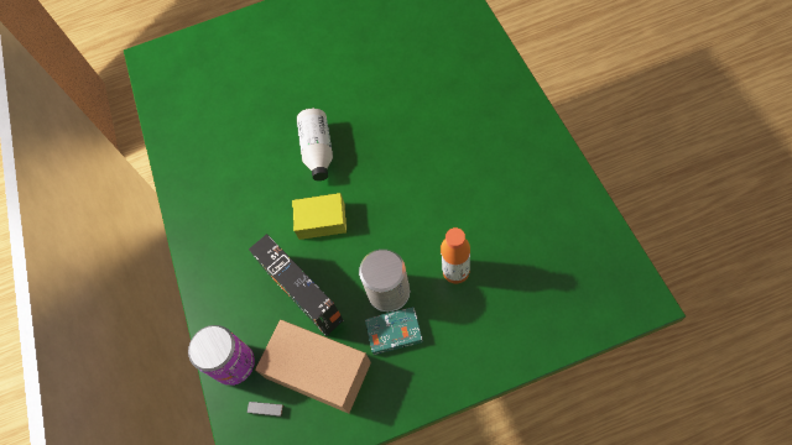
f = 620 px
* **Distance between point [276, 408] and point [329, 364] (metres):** 0.12 m
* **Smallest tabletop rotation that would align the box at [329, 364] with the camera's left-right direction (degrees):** 23 deg
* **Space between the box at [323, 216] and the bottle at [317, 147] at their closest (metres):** 0.05 m
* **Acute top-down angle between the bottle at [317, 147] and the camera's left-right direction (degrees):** 80 deg
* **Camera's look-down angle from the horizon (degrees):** 63 deg
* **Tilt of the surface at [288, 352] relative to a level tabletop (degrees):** 0 deg
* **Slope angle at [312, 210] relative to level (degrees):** 0 deg
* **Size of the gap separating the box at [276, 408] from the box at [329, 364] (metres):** 0.03 m
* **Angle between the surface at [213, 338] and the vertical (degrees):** 90 deg
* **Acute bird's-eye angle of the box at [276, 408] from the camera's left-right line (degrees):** 6 deg
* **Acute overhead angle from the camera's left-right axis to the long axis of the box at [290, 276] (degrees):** 47 deg
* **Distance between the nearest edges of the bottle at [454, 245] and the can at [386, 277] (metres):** 0.06 m
